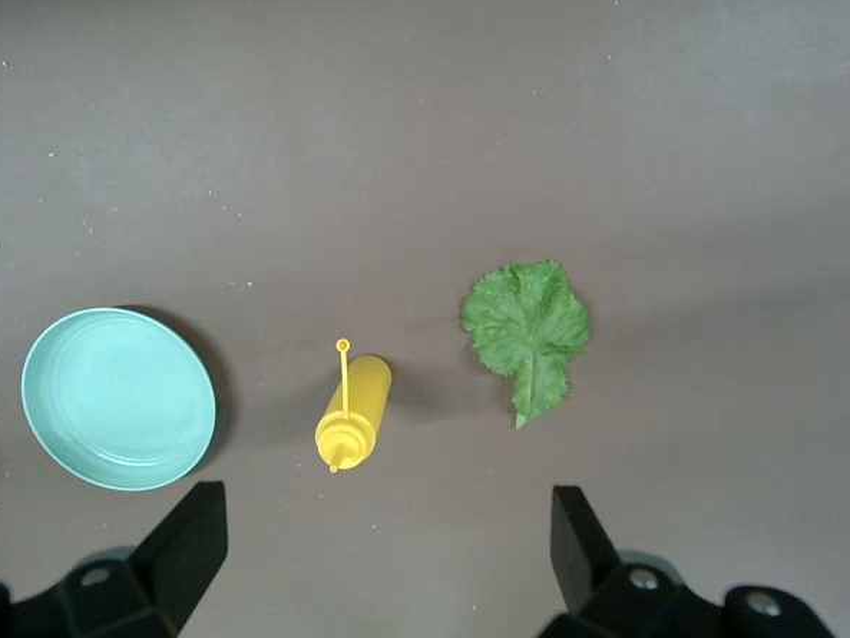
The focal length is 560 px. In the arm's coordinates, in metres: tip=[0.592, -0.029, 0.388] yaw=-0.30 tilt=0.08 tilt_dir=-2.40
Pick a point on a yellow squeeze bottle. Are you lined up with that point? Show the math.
Yellow squeeze bottle: pixel (349, 426)
Going straight down, the gripper lands at: (432, 283)
Error right in the picture ≈ -0.036 m
Error up in the picture ≈ -0.030 m
Picture right, in the arm's axes = (cos(yaw), sin(yaw)) = (cos(-0.30), sin(-0.30)) = (0.955, -0.296)
Picture up, in the arm's axes = (-sin(yaw), cos(yaw)) = (0.296, 0.955)
Move = error right · picture right + error up · picture up = -0.036 · (0.955, -0.296) + (-0.030) · (0.296, 0.955) = (-0.043, -0.018) m
Target = tip + move = (0.592, -0.029) + (-0.043, -0.018) = (0.549, -0.047) m
Distance to move = √((-0.043)² + (-0.018)²) = 0.047 m
Lined up (within 0.02 m)? 0.047 ≥ 0.02, so no
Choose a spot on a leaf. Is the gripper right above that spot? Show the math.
Leaf: pixel (523, 319)
Going straight down, the gripper lands at: (432, 283)
Error right in the picture ≈ 0.089 m
Error up in the picture ≈ -0.035 m
Picture right, in the arm's axes = (cos(yaw), sin(yaw)) = (cos(-0.30), sin(-0.30)) = (0.955, -0.296)
Picture up, in the arm's axes = (-sin(yaw), cos(yaw)) = (0.296, 0.955)
Move = error right · picture right + error up · picture up = 0.089 · (0.955, -0.296) + (-0.035) · (0.296, 0.955) = (0.075, -0.060) m
Target = tip + move = (0.592, -0.029) + (0.075, -0.060) = (0.667, -0.089) m
Distance to move = √(0.075² + (-0.060)²) = 0.096 m
Lined up (within 0.02 m)? 0.096 ≥ 0.02, so no
